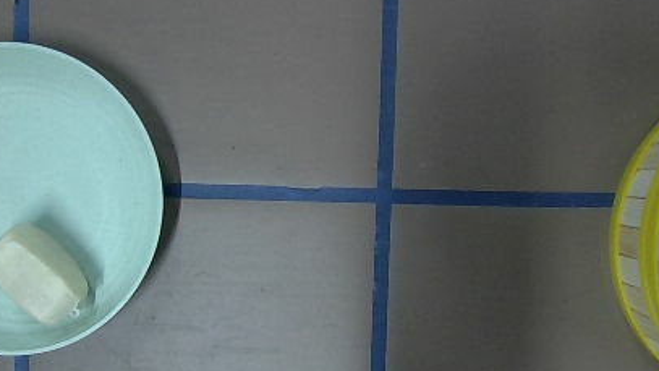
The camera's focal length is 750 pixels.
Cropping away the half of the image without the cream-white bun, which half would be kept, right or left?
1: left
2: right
1
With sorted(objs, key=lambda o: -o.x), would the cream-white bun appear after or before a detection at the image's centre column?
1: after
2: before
1
